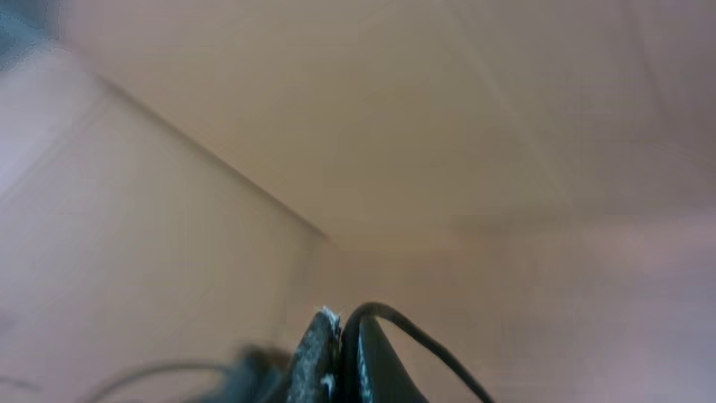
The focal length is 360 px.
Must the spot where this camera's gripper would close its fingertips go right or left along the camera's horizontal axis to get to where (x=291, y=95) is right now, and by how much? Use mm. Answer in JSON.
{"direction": "left", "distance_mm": 101}

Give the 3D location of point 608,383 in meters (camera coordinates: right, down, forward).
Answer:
(0.302, 0.219, 0.428)

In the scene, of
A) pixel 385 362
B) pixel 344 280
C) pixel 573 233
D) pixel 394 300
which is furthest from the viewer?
pixel 344 280

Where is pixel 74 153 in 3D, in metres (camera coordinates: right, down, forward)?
(-0.619, -0.101, 0.794)

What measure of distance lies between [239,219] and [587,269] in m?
0.82

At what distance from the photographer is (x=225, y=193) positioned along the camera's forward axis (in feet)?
3.26

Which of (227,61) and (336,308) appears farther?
(336,308)

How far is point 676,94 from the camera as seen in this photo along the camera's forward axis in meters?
0.36

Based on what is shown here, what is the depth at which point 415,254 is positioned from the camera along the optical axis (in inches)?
30.18

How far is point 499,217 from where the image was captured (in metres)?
0.66

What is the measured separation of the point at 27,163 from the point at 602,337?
3.483ft

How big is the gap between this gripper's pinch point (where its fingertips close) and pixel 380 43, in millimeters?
408

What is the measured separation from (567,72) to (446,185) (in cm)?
28.2

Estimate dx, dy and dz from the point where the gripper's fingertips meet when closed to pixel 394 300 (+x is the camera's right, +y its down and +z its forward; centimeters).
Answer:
(8.2, 17.1, 64.8)

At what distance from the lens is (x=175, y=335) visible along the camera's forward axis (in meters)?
0.86

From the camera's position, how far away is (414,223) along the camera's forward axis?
79.2 cm

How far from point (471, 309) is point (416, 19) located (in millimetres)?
455

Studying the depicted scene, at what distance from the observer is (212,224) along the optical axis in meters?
0.96

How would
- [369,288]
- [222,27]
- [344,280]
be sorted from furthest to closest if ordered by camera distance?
[344,280], [369,288], [222,27]

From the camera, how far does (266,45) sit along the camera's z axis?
509 mm

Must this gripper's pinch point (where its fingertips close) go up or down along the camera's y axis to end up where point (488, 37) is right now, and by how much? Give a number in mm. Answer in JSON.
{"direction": "up", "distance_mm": 206}

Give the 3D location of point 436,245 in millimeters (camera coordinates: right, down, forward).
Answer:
(167, 93, 739)

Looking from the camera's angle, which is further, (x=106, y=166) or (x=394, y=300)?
(x=106, y=166)

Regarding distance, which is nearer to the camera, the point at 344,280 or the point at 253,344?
the point at 344,280

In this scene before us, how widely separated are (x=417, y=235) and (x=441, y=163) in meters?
0.25

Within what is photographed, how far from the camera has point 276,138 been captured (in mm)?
711

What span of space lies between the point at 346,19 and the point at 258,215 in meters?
0.72
